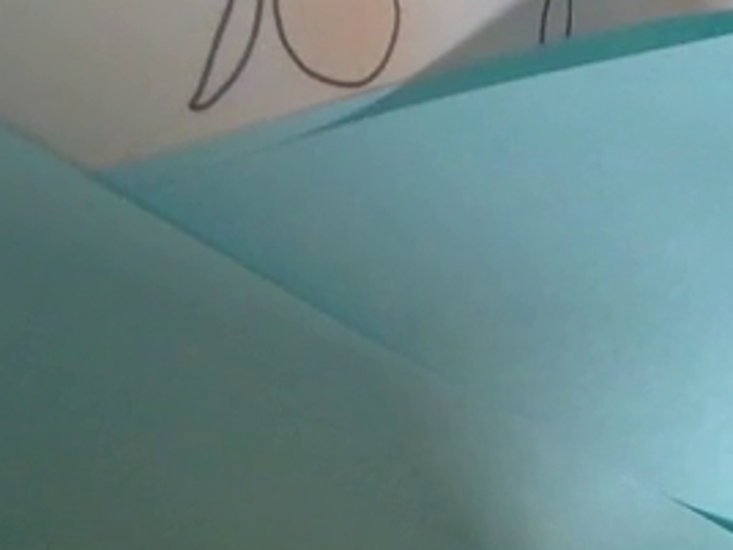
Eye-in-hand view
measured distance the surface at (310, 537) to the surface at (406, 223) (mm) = 23
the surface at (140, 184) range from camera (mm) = 66
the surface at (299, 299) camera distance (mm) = 71
